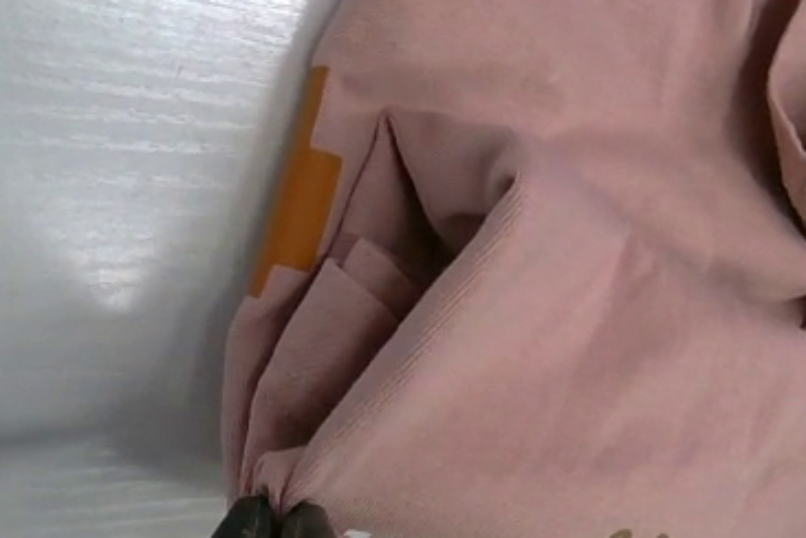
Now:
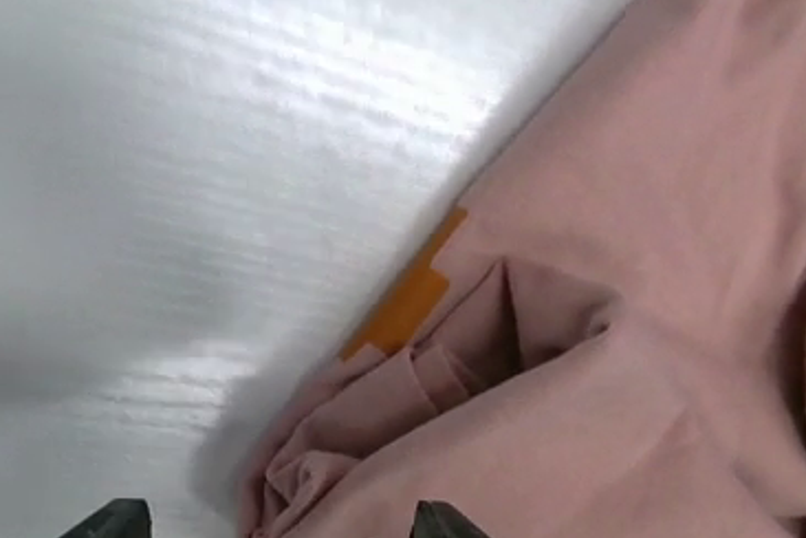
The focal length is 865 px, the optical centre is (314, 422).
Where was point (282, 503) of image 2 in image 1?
moved
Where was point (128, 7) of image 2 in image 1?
out of view
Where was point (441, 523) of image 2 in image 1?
on the gripper
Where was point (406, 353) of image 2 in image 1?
moved
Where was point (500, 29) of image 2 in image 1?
out of view
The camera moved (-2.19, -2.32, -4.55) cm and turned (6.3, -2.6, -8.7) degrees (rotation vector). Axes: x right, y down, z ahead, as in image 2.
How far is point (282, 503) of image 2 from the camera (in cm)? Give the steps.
Match in image 1: it moved, so can't triangulate
Depth by eye ≈ 19.3 cm
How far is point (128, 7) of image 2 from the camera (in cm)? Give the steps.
Match in image 1: out of view, so can't triangulate
Depth by eye ≈ 15.1 cm
